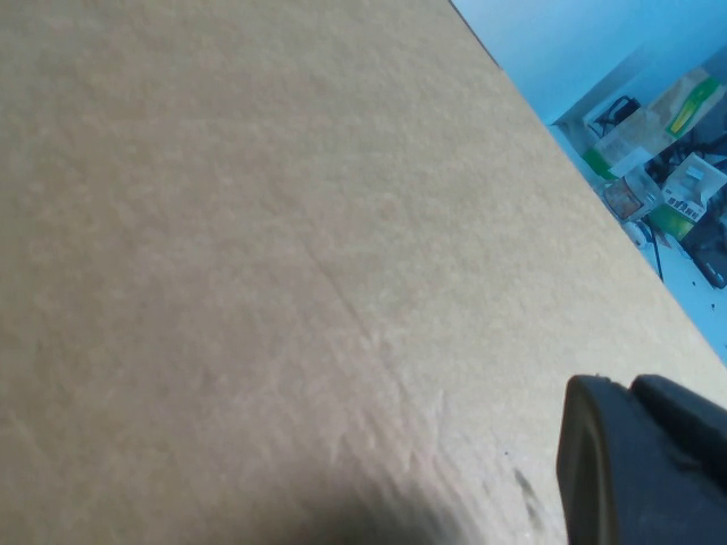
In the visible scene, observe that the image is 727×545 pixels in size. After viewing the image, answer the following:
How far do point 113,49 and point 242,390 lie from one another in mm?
66

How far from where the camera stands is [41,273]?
0.093 metres

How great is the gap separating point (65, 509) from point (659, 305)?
7.92 inches

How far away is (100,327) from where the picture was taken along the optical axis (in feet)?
0.307

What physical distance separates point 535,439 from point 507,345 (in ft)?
0.072

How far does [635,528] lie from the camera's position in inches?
2.81

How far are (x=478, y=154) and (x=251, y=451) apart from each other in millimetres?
126

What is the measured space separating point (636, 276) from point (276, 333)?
15.7cm

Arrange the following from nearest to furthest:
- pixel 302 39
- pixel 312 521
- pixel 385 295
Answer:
pixel 312 521 → pixel 385 295 → pixel 302 39

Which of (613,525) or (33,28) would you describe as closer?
(613,525)

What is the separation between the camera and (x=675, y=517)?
0.074m

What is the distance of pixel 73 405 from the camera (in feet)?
0.282

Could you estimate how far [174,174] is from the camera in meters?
0.116

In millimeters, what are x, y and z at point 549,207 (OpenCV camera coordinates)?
(59, -23, 210)

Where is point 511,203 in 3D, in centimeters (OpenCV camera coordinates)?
(4.4, -2.2, 19.4)

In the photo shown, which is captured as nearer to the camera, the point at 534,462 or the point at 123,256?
the point at 123,256

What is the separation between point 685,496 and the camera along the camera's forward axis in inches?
3.08

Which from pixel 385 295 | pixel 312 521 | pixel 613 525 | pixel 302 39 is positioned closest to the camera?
pixel 613 525

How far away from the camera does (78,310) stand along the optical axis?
93 millimetres

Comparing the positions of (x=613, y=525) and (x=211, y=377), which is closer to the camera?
(x=613, y=525)

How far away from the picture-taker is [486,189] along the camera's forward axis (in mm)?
189

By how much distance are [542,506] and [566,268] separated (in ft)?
0.267

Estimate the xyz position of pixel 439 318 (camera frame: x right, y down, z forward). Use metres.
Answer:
(0.017, 0.008, 0.143)
